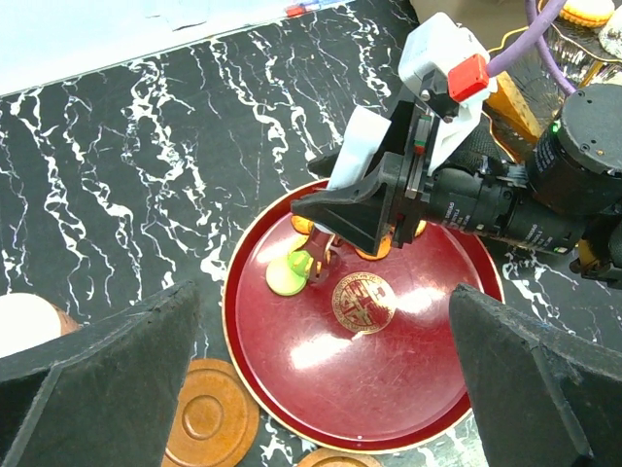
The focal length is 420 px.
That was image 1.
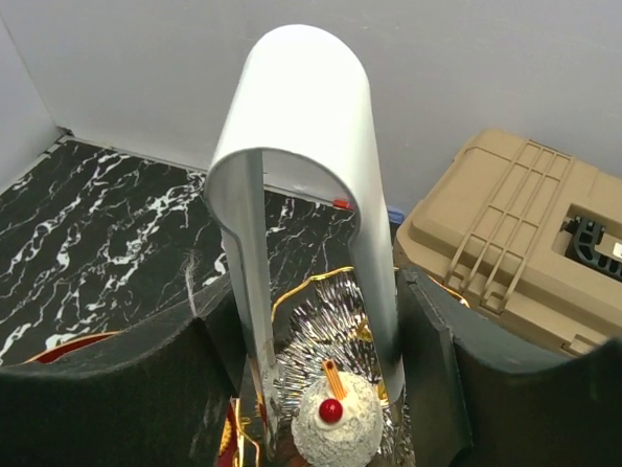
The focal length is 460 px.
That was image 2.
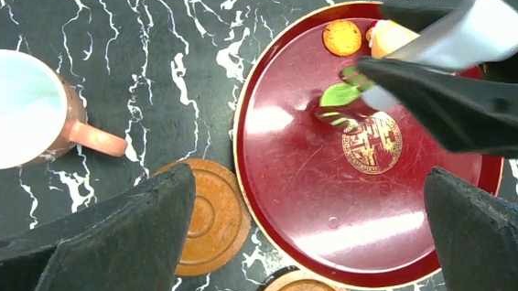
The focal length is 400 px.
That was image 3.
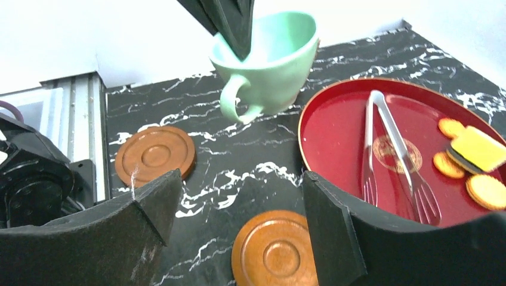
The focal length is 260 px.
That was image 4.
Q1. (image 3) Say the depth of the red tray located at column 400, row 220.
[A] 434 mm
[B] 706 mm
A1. [A] 434 mm

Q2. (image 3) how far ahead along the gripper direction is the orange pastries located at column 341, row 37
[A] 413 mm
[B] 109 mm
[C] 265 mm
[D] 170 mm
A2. [C] 265 mm

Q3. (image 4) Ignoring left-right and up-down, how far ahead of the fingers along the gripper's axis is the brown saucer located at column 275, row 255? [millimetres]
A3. 7 mm

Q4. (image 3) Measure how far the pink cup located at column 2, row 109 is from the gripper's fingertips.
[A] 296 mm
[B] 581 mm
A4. [A] 296 mm

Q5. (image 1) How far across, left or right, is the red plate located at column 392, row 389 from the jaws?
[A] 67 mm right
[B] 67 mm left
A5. [A] 67 mm right

